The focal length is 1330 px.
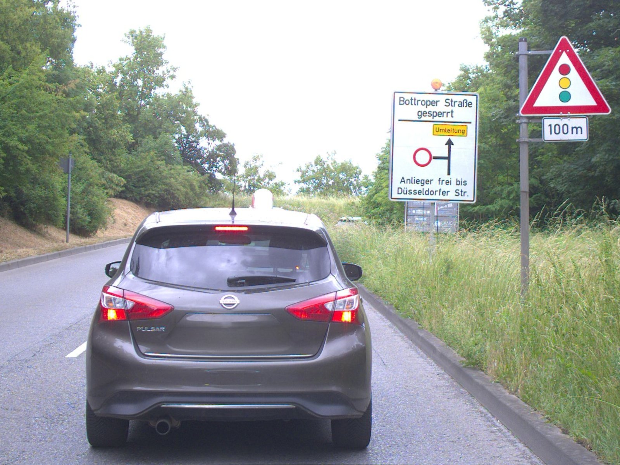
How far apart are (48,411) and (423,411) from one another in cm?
285

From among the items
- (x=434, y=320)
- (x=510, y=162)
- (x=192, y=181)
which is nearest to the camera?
(x=434, y=320)

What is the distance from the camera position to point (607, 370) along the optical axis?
8.07m

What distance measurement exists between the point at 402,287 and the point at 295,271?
1278 cm

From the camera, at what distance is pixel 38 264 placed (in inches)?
1204

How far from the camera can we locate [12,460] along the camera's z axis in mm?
8053

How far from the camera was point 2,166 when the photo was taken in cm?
3327

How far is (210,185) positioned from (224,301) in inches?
2749

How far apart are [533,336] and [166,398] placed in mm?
3947

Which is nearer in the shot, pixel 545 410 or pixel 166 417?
pixel 166 417

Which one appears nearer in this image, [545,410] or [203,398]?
[203,398]

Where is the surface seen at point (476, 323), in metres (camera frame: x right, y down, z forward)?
(1.64, 0.89, 13.07)

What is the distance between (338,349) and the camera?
785 cm

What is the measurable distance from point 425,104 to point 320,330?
54.5ft

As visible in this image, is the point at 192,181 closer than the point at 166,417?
No

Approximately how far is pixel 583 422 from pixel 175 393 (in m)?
2.53

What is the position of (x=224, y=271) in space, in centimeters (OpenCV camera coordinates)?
(-62, 28, 959)

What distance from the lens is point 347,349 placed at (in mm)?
7860

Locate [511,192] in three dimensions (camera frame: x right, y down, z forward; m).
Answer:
(5.39, -1.06, 35.51)

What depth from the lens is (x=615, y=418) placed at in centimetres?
753

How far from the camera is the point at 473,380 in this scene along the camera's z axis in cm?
1148

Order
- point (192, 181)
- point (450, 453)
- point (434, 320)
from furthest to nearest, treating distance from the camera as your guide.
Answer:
point (192, 181) > point (434, 320) > point (450, 453)

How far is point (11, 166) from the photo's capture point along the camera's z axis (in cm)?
3508
